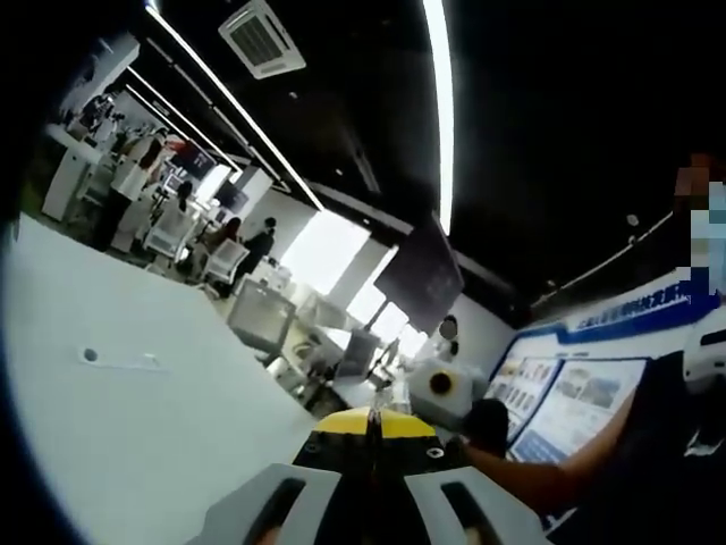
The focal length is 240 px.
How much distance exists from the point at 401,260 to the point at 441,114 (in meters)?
1.213

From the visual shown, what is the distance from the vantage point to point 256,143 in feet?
13.598

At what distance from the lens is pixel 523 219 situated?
7.380ft

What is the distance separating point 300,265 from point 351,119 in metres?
3.584

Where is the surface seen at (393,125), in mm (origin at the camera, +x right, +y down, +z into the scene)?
(204, -1951, 2231)

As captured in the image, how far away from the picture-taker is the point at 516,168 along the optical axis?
1.711 meters

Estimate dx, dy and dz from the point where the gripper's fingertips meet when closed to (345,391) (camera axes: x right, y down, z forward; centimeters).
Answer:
(-11.7, 33.0, 78.8)

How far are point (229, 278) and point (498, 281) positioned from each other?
12.793 ft

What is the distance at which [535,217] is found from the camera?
2063 mm

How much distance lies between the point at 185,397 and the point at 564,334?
10.018 feet

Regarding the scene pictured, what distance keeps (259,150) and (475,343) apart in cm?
626.4

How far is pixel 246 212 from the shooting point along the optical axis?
5426 mm

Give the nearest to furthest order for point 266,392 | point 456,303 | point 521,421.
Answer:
1. point 266,392
2. point 521,421
3. point 456,303

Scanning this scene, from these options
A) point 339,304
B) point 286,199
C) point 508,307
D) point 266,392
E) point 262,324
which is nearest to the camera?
point 266,392

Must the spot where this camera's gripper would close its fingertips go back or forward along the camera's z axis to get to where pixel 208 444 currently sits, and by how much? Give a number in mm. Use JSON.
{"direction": "forward", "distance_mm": 220}

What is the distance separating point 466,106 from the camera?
142.2cm

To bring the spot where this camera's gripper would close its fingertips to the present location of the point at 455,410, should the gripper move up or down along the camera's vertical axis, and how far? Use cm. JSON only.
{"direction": "down", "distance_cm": 6.5}

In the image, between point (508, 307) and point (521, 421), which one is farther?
point (508, 307)

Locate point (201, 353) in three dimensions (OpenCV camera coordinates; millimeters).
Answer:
(-566, 185, 617)

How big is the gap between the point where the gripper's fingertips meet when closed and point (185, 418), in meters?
0.525

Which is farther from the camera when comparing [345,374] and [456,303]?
[456,303]

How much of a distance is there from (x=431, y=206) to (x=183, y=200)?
3.324m

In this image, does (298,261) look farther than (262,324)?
Yes

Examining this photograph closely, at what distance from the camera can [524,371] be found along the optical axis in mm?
2545

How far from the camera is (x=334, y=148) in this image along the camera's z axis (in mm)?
3258

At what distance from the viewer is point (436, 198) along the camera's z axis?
10.242 feet

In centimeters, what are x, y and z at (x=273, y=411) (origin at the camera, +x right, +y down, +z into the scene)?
(-31.6, 35.9, 64.3)
